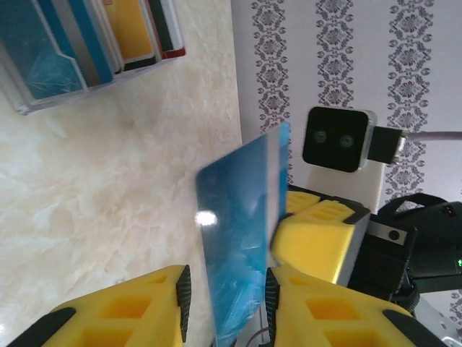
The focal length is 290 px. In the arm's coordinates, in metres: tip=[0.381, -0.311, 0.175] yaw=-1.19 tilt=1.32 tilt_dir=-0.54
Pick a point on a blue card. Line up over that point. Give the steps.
Blue card: at (242, 224)
Where the gripper would land: (214, 278)
Gap right in the image ~ 0.007 m
Gap up in the image ~ 0.018 m
Image right, in the arm's axes = (cos(yaw), sin(yaw)) = (cos(-1.19), sin(-1.19)) = (0.372, -0.928)
Image up, in the arm's axes = (-sin(yaw), cos(yaw)) = (0.928, 0.372)
Move = gap right * image right + gap up * image up = 0.007 * (0.372, -0.928) + 0.018 * (0.928, 0.372) = (0.019, 0.000) m
Goal = tip + move = (0.381, -0.311) + (0.019, 0.000) = (0.400, -0.311) m
Length of the move = sqrt(0.019**2 + 0.000**2) = 0.019 m
Already lined up (within 0.02 m)? 0.019 < 0.02, so yes
